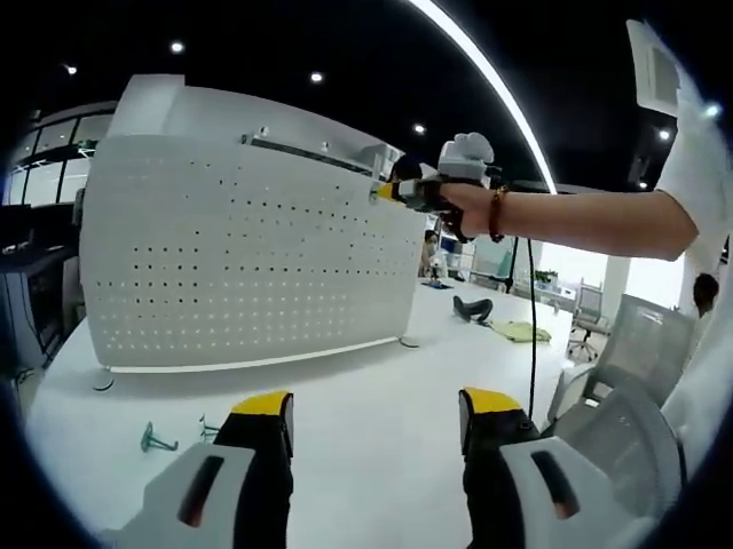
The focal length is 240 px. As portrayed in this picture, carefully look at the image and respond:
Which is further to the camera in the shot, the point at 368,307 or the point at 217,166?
the point at 368,307

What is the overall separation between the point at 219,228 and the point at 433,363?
50.2cm

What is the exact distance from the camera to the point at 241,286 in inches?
13.65

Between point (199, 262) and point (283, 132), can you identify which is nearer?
point (199, 262)

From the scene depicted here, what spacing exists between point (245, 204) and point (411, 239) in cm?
38.4

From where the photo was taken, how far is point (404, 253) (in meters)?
0.57

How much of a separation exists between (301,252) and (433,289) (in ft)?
3.84

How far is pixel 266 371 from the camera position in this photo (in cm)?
38.1

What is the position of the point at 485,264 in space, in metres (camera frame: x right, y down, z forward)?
(2.235, -0.307, 4.450)

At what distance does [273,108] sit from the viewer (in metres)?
2.21

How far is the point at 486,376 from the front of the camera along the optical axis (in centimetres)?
46.6

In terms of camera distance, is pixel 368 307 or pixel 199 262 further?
pixel 368 307

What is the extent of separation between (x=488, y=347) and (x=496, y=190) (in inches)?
21.19

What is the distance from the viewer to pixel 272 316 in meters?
0.39

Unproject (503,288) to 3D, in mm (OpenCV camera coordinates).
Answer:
(1251, 82, 2080)

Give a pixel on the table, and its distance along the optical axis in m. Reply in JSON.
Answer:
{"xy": [378, 378], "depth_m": 0.431}

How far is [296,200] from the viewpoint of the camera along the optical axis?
373 mm

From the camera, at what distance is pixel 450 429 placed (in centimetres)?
29.9
